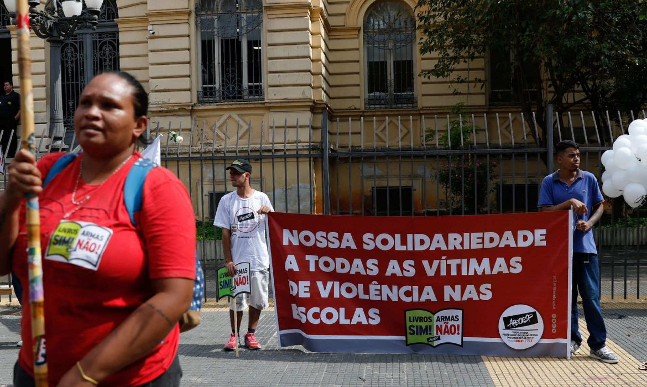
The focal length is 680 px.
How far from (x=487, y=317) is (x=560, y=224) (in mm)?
1089

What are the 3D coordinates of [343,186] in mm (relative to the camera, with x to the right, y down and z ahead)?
(554, -180, 18484)

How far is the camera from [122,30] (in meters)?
19.5

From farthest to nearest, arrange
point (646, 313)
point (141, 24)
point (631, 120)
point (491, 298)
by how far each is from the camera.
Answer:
point (141, 24), point (631, 120), point (646, 313), point (491, 298)

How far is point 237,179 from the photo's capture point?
7078 millimetres

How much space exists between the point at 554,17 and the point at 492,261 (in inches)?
383

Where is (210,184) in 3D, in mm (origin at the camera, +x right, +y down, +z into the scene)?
(-2928, -243, 17719)

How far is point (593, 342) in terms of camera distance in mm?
6281

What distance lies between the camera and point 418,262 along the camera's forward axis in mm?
6414

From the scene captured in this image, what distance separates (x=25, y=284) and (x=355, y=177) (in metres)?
16.3

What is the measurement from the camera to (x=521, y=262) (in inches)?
248

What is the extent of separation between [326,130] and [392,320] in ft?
10.7

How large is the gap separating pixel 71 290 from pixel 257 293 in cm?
489

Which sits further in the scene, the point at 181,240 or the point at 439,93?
the point at 439,93

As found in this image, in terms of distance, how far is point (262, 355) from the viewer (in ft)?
22.3

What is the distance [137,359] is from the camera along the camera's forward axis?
7.34 ft

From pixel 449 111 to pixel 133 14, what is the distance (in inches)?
370

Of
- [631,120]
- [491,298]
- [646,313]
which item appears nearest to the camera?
[491,298]

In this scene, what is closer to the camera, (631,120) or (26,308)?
(26,308)

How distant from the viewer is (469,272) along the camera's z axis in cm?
635

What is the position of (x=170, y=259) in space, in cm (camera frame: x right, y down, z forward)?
(-49, 21, 219)

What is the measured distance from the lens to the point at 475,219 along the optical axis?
6.36 m
